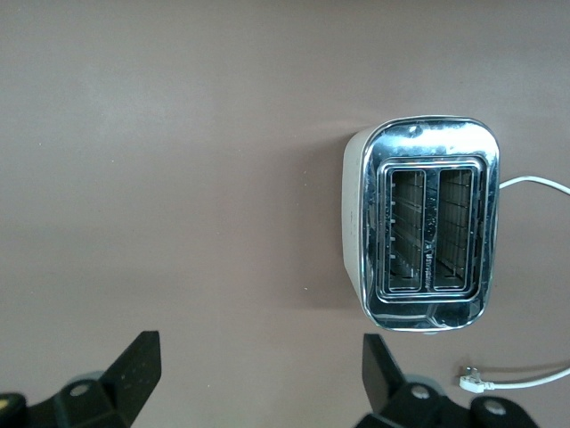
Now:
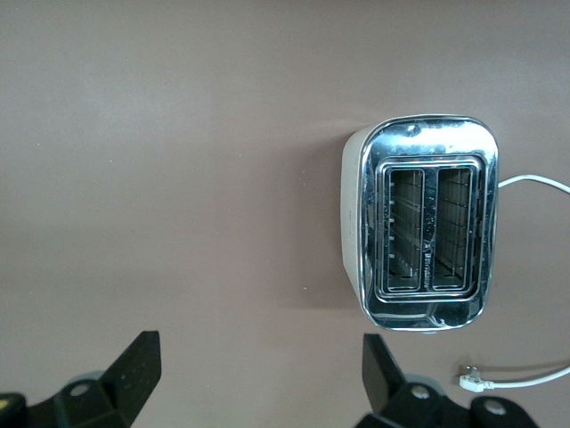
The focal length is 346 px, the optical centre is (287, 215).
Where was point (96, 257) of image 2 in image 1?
[97, 256]
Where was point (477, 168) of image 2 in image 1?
[479, 170]
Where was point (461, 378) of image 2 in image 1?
[462, 379]
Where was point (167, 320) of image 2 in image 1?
[168, 320]
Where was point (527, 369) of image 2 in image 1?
[527, 370]
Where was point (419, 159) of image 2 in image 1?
[420, 160]
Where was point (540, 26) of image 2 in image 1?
[541, 28]
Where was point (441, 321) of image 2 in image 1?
[441, 322]
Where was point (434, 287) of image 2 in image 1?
[435, 288]
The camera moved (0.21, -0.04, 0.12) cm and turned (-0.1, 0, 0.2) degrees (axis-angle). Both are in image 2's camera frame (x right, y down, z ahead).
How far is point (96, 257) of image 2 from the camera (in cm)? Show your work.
Match in image 1: (97, 256)
Lens distortion: small
With the camera's turn undone = (97, 256) rotated by (0.1, 0, -0.2) degrees = (97, 256)
Disparity in x = 97 - 96 = 1 px, too small to triangulate
Estimated depth ≈ 58.7 cm
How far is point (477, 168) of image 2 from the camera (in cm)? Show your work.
Match in image 1: (479, 170)
Lens distortion: small
With the camera's turn undone = (479, 170) rotated by (0.1, 0, -0.2) degrees = (479, 169)
Disparity in x = 479 - 477 = 2 px, too small to triangulate
Estimated depth ≈ 36.9 cm
